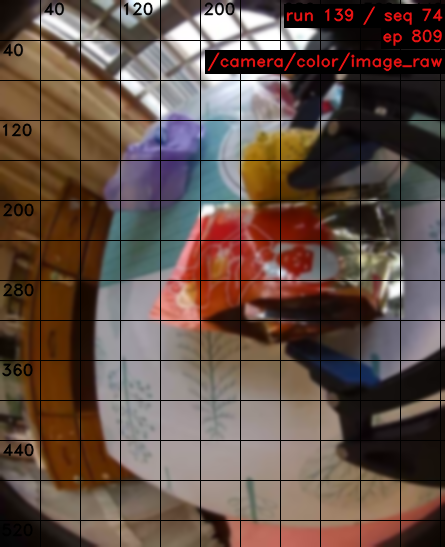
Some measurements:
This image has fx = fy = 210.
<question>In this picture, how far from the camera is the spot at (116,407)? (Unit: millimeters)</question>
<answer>176 millimeters or so.</answer>
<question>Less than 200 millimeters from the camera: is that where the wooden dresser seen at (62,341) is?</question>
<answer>no</answer>
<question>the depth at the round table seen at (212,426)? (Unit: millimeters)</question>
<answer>Estimated at 123 millimeters.</answer>
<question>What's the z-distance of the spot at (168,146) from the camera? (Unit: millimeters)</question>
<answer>The spot at (168,146) sits about 186 millimeters away.</answer>
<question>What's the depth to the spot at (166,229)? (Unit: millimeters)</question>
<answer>Its depth is about 212 millimeters.</answer>
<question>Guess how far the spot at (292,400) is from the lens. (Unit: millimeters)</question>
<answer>Somewhere near 107 millimeters.</answer>
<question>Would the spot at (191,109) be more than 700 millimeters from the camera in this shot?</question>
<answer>no</answer>
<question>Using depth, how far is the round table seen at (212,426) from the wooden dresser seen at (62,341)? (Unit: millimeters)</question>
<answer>Looks like 660 millimeters.</answer>
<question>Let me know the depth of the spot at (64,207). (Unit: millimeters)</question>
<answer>About 559 millimeters.</answer>
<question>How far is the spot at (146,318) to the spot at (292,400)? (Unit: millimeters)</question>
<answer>Close to 148 millimeters.</answer>
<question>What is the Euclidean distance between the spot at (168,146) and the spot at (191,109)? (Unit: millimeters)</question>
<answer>roughly 214 millimeters</answer>
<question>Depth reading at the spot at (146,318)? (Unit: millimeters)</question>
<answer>Approximately 187 millimeters.</answer>
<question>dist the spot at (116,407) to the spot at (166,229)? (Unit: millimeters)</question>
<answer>About 218 millimeters apart.</answer>
